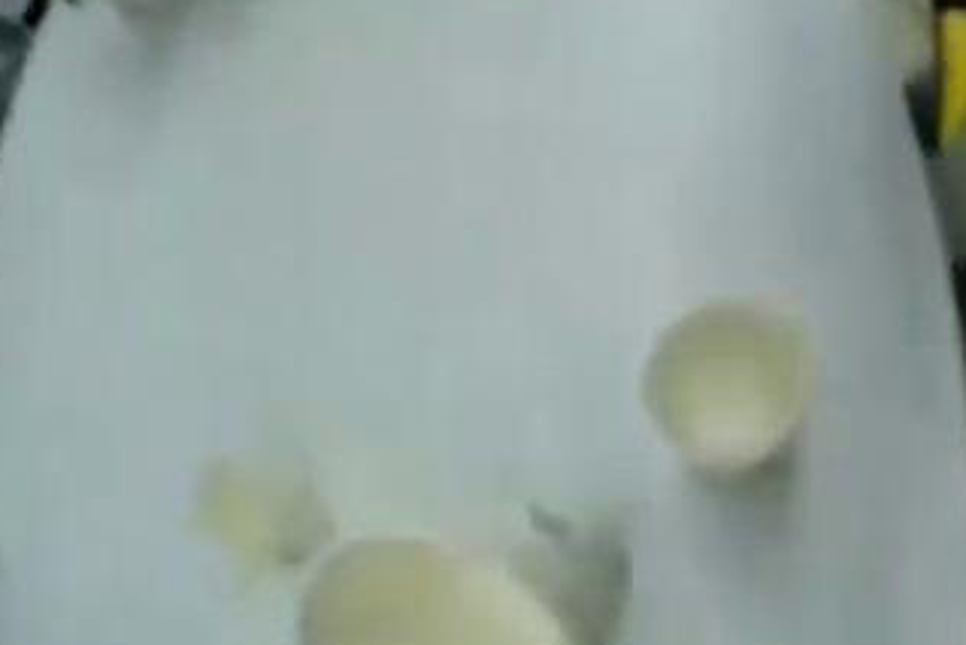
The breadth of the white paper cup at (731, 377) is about 2.9 in.
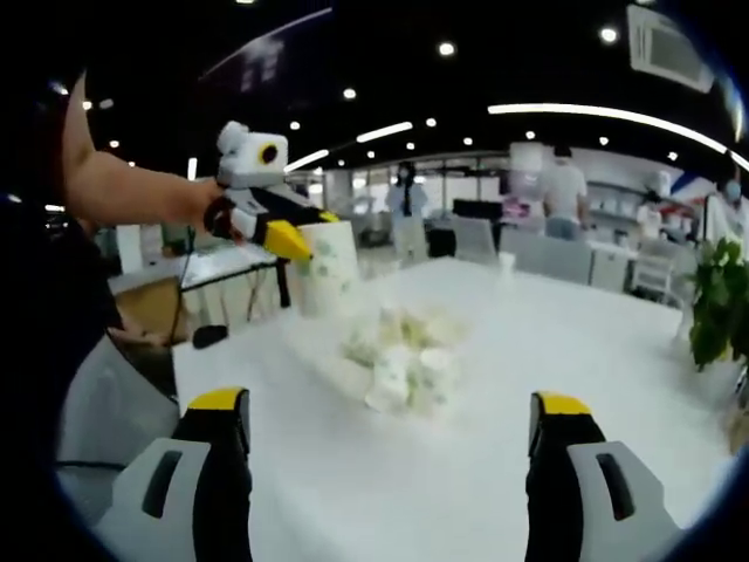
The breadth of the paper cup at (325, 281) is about 2.3 in.
